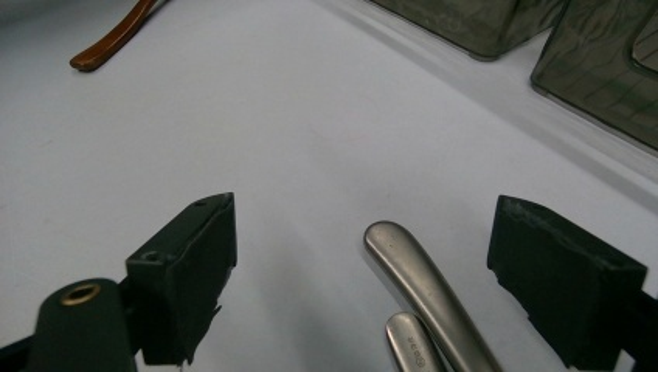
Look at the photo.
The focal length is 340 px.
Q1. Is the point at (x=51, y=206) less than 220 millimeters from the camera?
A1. Yep.

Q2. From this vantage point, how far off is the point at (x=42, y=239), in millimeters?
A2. 147 millimeters.

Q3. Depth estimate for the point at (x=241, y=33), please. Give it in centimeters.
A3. 24 centimeters.

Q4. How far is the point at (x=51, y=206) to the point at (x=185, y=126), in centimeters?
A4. 7 centimeters.

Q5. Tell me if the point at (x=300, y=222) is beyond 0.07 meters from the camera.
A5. Yep.

